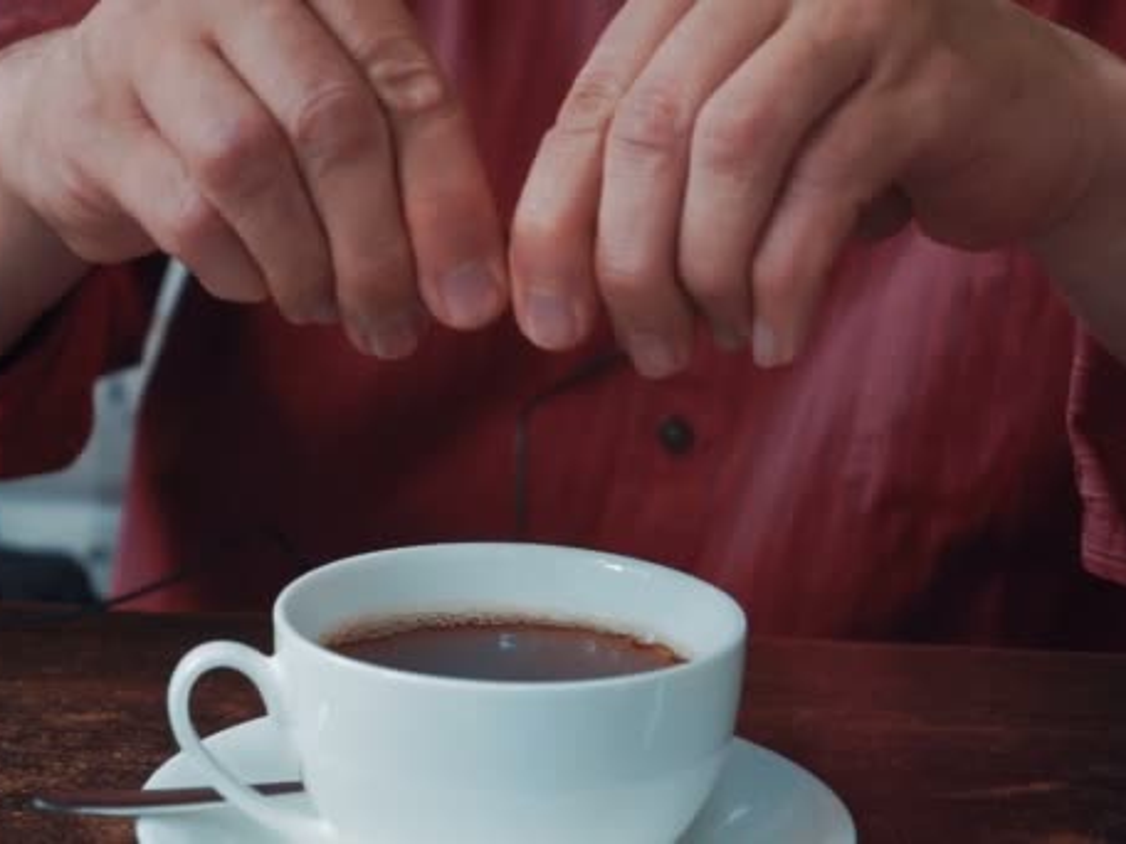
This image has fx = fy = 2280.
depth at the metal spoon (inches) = 19
